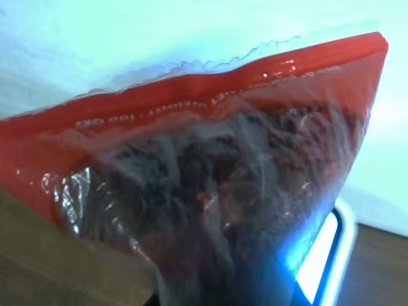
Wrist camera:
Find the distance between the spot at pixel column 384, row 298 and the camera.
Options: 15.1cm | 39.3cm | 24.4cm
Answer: 24.4cm
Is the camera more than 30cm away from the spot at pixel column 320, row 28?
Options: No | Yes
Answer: No
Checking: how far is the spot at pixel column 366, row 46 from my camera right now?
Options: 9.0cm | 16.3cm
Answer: 16.3cm
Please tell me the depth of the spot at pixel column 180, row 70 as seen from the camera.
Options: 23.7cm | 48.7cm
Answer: 23.7cm
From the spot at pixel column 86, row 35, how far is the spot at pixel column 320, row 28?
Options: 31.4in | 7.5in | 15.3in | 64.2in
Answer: 7.5in
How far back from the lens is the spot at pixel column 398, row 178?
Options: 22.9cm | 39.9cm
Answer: 22.9cm
